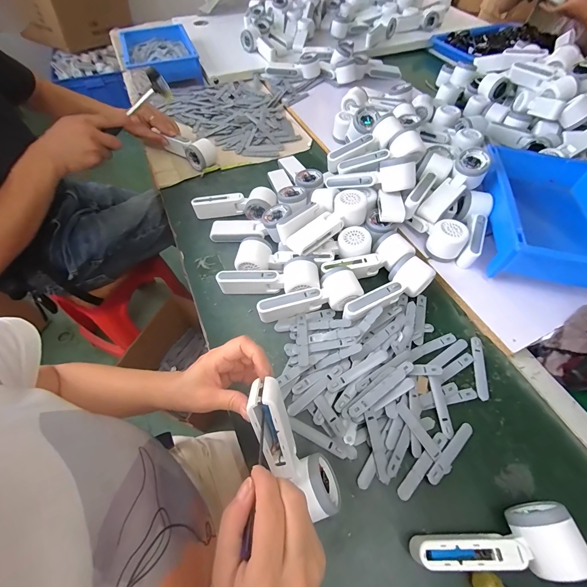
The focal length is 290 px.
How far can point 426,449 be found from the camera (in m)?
0.37

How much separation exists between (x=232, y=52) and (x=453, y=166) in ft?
3.16

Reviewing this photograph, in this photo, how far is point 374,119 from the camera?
0.64m

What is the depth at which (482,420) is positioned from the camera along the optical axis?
1.295 ft

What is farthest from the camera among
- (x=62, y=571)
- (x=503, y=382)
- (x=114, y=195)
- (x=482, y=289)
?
(x=114, y=195)

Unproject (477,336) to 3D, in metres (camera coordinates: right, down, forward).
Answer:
(0.290, 0.067, 0.461)

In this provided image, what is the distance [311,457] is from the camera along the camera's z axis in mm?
328

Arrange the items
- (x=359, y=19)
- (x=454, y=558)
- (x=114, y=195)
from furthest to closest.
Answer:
(x=359, y=19) → (x=114, y=195) → (x=454, y=558)

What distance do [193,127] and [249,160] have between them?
8.55 inches

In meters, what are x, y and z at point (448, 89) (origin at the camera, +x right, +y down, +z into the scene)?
(0.448, -0.588, 0.844)

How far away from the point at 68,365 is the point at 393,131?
0.69m

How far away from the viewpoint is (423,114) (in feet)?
2.50

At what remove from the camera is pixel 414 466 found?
1.195 ft

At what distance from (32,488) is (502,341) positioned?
21.61 inches

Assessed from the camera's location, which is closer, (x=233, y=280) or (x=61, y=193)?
(x=233, y=280)

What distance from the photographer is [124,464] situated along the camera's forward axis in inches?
9.58

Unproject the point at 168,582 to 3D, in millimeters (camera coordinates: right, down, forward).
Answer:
(-95, 219, 221)

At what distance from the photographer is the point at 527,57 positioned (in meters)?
0.81

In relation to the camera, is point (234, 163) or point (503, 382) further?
point (234, 163)

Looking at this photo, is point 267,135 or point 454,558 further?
point 267,135

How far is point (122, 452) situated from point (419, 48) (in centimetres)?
155.9

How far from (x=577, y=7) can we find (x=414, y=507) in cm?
162.7

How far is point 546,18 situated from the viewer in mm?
1183
